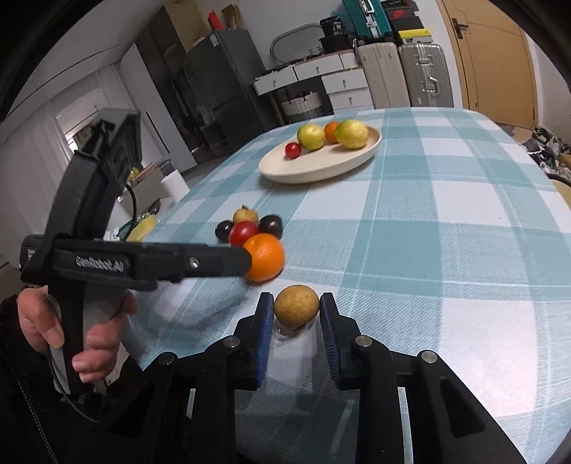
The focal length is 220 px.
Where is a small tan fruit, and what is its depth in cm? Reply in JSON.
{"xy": [296, 306], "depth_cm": 11.5}
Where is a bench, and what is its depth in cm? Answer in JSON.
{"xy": [464, 250], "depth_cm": 13.2}
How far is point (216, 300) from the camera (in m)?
0.187
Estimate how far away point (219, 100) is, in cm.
178.8
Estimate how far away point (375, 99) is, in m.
1.336
